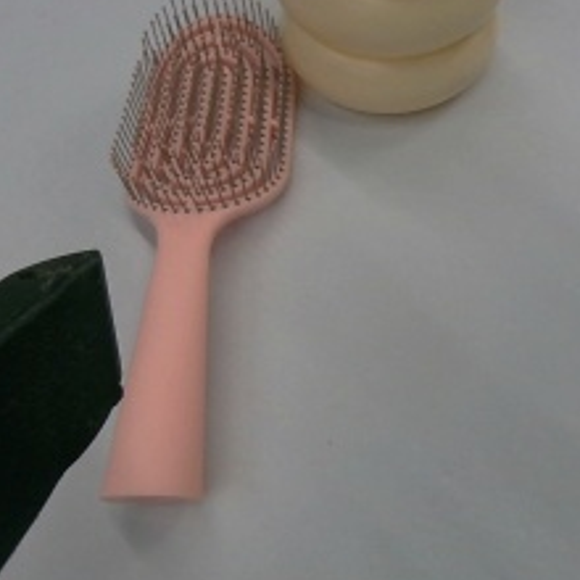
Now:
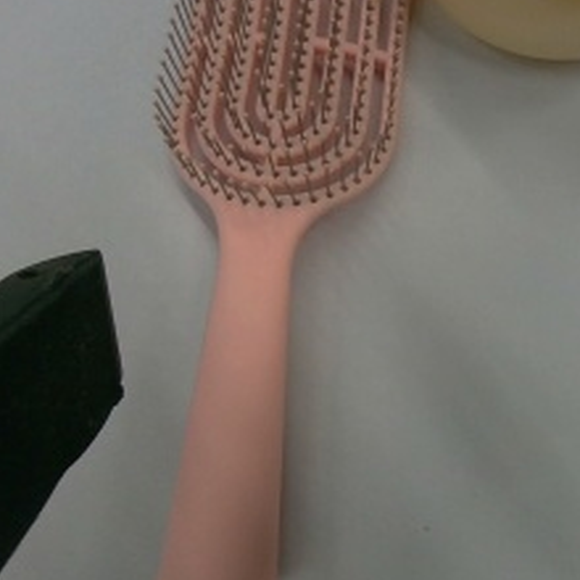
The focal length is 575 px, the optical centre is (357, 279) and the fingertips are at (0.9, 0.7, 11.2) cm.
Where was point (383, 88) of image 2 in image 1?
[276, 141]
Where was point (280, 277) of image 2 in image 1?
[200, 256]
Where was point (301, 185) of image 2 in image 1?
[217, 199]
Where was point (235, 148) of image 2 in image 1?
[170, 183]
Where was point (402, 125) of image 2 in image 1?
[293, 164]
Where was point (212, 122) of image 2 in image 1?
[154, 170]
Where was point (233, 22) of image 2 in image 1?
[170, 112]
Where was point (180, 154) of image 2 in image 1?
[130, 190]
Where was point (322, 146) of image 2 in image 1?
[232, 176]
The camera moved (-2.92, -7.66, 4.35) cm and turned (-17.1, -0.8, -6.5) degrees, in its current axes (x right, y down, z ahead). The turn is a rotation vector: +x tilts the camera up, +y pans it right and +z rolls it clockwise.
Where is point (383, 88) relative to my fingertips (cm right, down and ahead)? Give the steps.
Same point in image 1: (276, 141)
Lens distortion: small
With the camera's turn undone = (276, 141) rotated by (17.1, 0.8, 6.5) degrees = (303, -70)
Disparity in y = -70 − 88 = -158 px
Pixels from centre = -70 − 279 = -349 px
Depth = (focal length × move down − pixels from centre × move ahead) / disparity = (575 × (-7.66) − (-349) × 4.35) / (-158) = (-4404.5 − (-1518.15)) / (-158) = -2886.35 / (-158) = 18.3 cm
Right of the camera = (x − centre x) × depth / focal length = (383 − 357) × 18.3 / 575 = 0.8 cm
Down from the camera = (y − centre y) × depth / focal length = (88 − 279) × 18.3 / 575 = -6.1 cm
From the fingertips = (right, down, depth) − fingertips = (0.8, -6.1, 18.3) − (0.9, 0.7, 11.2) = (-0.1, -6.8, 7.1) cm
Would closing now pinch that exact spot? no
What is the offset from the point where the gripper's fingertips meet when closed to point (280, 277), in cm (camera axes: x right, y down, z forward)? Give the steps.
Same point in image 1: (200, 256)
Lens distortion: small
With the camera's turn undone = (200, 256) rotated by (17.1, 0.8, 6.5) degrees = (213, 59)
Disparity in y = 59 − 277 = -218 px
Pixels from centre = 59 − 279 = -220 px
Depth = (focal length × move down − pixels from centre × move ahead) / disparity = (575 × (-7.66) − (-220) × 4.35) / (-218) = (-4404.5 − (-957)) / (-218) = -3447.5 / (-218) = 15.8 cm
Right of the camera = (x − centre x) × depth / focal length = (280 − 357) × 15.8 / 575 = -2.1 cm
Down from the camera = (y − centre y) × depth / focal length = (277 − 279) × 15.8 / 575 = -0.1 cm
From the fingertips = (right, down, depth) − fingertips = (-2.1, -0.1, 15.8) − (0.9, 0.7, 11.2) = (-3.0, -0.8, 4.6) cm
Would closing now pinch that exact spot? no
